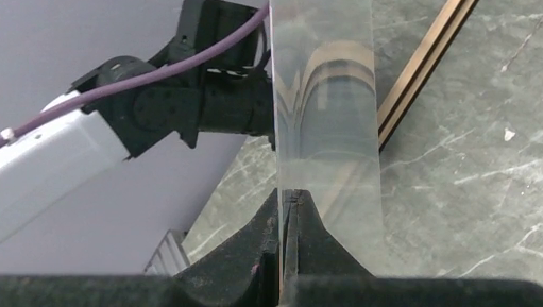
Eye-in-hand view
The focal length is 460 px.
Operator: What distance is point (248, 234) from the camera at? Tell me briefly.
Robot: The depth at point (248, 234) is 10.2 centimetres.
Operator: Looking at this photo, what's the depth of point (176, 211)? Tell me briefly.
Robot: The depth at point (176, 211) is 78.3 centimetres.
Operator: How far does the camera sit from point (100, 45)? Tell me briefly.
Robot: Along the camera's viewing axis, point (100, 45) is 56.5 centimetres out.
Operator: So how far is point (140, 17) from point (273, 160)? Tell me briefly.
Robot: From point (140, 17) to point (273, 160) it is 25.3 centimetres.
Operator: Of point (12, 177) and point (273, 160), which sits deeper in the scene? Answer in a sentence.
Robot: Of point (12, 177) and point (273, 160), the more remote from the camera is point (273, 160).
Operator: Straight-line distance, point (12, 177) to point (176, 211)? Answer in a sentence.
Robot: The direct distance between point (12, 177) and point (176, 211) works out to 45.2 centimetres.
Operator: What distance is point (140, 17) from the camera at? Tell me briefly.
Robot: The range from the camera to point (140, 17) is 56.7 centimetres.
